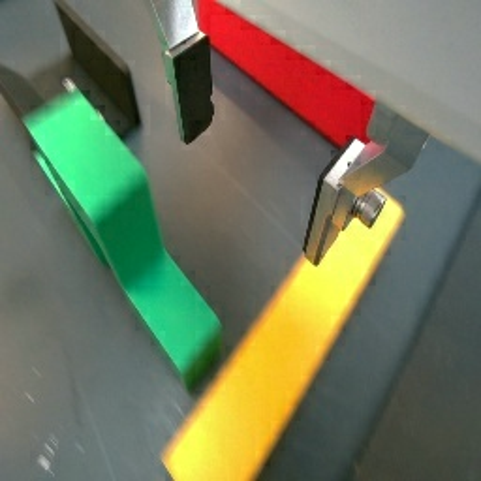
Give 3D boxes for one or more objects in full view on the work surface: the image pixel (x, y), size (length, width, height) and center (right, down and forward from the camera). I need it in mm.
green block: [102, 185]; [250, 39, 100]; [-107, -35, 198] mm

